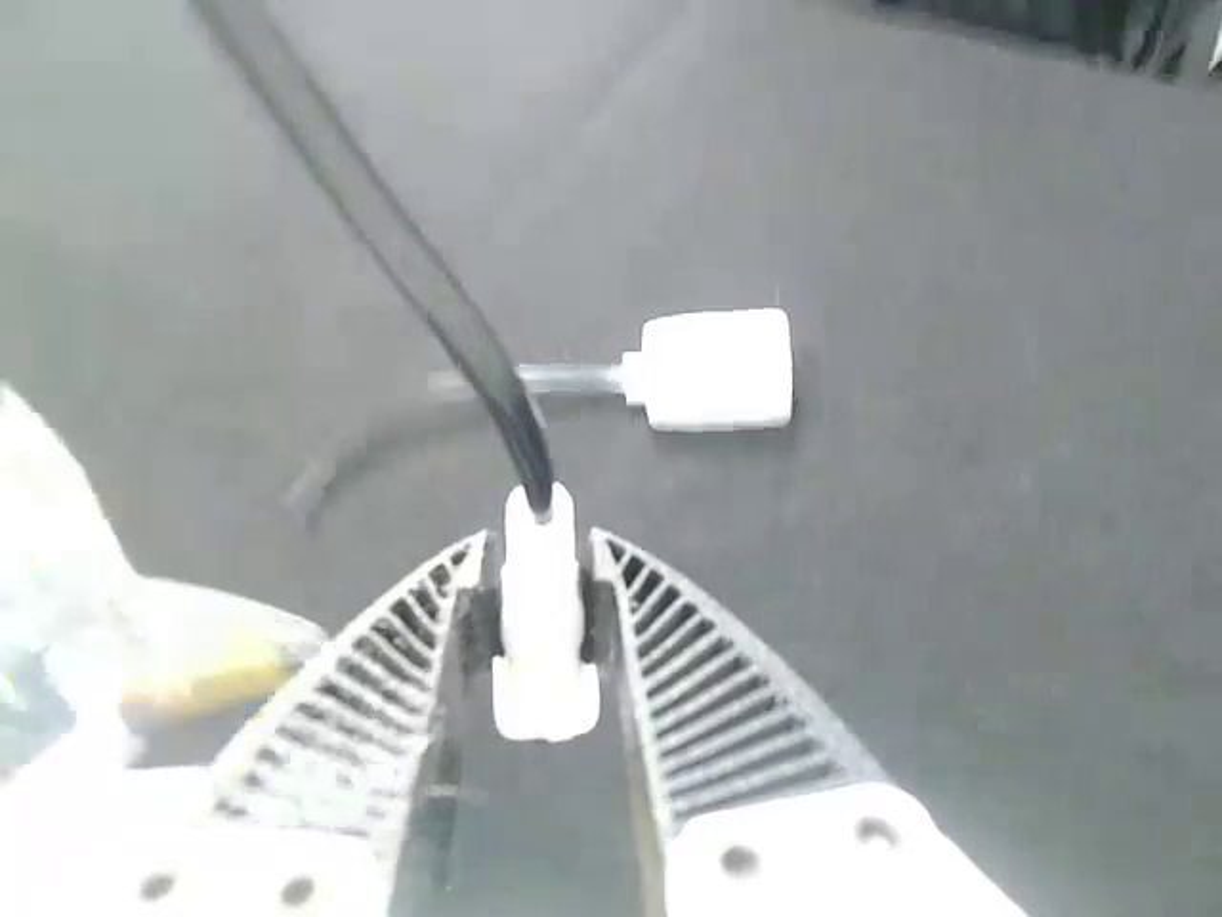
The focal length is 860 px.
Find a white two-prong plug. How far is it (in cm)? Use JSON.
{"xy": [541, 639], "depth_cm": 12.2}
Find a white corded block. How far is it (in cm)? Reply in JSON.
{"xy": [713, 371], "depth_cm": 29.1}
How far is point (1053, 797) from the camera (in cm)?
22.2
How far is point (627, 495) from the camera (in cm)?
29.1
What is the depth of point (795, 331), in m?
0.320
